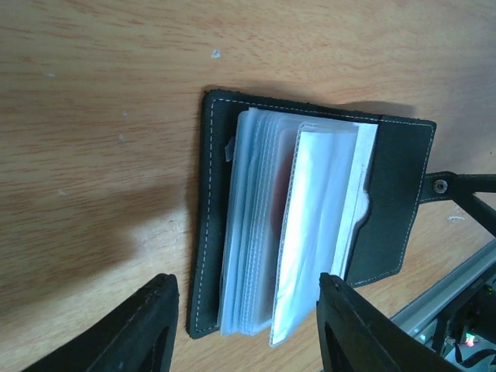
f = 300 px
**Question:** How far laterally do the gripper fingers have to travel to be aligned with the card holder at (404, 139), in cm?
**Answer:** Close to 8.9 centimeters right.

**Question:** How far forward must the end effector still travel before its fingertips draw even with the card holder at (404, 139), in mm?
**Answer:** 97 millimeters more.

